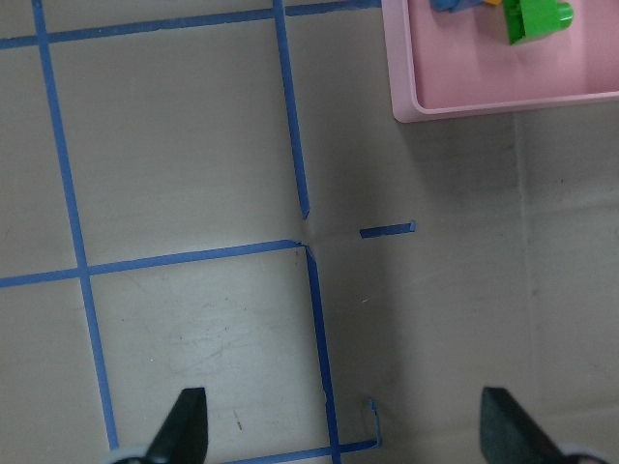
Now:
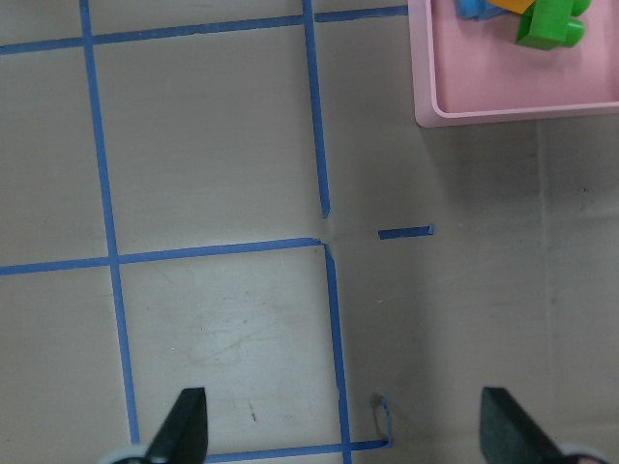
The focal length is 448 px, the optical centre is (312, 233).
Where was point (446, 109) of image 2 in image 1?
[426, 105]
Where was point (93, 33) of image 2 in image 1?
[48, 31]
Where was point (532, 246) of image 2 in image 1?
[512, 239]
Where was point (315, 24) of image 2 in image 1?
[286, 18]
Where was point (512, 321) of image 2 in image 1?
[495, 314]
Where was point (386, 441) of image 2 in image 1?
[375, 441]
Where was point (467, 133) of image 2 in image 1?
[445, 128]
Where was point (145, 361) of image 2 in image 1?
[122, 375]
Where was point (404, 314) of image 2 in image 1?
[388, 313]
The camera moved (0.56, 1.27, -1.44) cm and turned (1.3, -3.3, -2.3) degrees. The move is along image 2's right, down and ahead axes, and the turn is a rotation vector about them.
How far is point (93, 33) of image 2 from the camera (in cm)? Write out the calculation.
Match in image 1: (48, 31)
Lens distortion: small
Without the rotation = (48, 31) rotated by (-1.3, 3.3, 2.3) degrees = (92, 40)
Parallax in y = 40 − 33 = 7 px, too small to triangulate
Depth by eye ≈ 48.3 cm
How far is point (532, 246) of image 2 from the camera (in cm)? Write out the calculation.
Match in image 1: (512, 239)
Lens distortion: small
Without the rotation = (512, 239) rotated by (-1.3, 3.3, 2.3) degrees = (543, 258)
Parallax in y = 258 − 246 = 12 px
Pixels from centre = 258 − 233 = 25 px
Depth = (focal length × move down − pixels from centre × move ahead) / parallax = (448 × 1.27 − 25 × (-1.44)) / 12 = (568.96 − (-36)) / 12 = 604.96 / 12 = 50.4 cm
